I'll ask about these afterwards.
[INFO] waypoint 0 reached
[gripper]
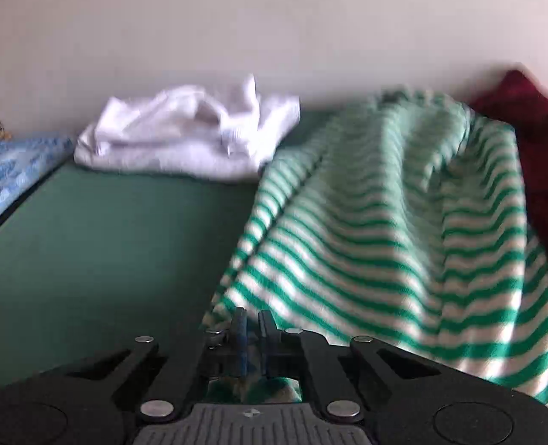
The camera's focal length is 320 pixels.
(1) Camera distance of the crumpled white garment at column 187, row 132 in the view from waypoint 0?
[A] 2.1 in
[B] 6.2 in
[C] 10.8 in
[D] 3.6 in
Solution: C
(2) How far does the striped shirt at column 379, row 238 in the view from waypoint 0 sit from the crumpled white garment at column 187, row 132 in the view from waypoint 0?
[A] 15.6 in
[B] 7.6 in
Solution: B
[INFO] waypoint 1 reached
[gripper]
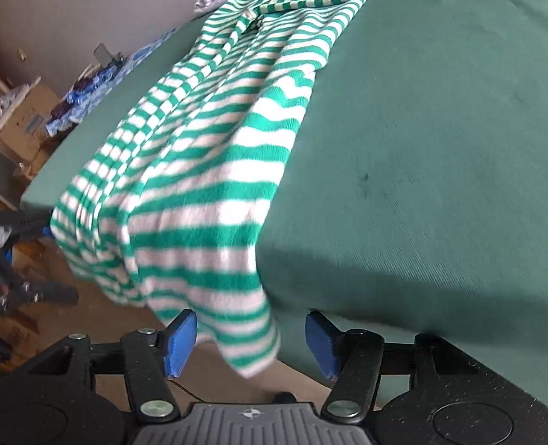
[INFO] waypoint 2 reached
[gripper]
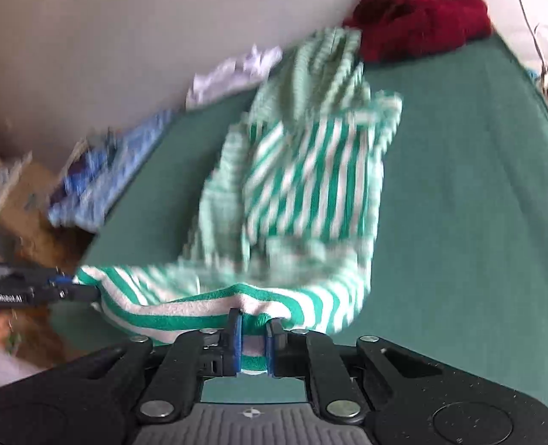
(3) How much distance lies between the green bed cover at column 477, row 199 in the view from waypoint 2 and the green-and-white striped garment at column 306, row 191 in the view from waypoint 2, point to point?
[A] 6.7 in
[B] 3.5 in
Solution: A
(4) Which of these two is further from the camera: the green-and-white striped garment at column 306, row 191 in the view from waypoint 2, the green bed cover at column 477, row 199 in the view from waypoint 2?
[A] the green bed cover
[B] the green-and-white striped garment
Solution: B
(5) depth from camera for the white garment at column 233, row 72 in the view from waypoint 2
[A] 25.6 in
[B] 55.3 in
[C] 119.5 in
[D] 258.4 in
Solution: A
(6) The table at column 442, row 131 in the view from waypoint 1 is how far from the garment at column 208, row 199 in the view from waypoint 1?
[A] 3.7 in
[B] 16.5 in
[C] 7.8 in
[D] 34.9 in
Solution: A
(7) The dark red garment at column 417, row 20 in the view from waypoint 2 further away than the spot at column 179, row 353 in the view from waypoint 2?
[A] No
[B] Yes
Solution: B
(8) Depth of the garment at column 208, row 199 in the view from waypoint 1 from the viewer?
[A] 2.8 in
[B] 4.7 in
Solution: B
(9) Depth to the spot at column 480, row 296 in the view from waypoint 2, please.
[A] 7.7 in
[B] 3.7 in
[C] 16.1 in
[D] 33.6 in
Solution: A
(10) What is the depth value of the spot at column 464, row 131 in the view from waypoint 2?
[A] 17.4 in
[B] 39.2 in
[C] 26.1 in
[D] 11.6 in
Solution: D
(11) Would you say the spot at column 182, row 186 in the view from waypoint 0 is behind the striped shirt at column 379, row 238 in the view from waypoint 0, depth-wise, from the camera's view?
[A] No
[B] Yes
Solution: B
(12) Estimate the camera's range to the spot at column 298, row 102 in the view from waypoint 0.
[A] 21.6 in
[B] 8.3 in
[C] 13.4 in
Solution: C
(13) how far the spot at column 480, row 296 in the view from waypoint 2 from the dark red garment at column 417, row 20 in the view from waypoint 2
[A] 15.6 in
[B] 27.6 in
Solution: A
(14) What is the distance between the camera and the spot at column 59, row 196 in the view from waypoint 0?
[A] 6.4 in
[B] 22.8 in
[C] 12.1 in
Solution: C
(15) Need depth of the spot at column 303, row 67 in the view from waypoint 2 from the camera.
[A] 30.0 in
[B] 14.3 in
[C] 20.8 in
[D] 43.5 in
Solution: C
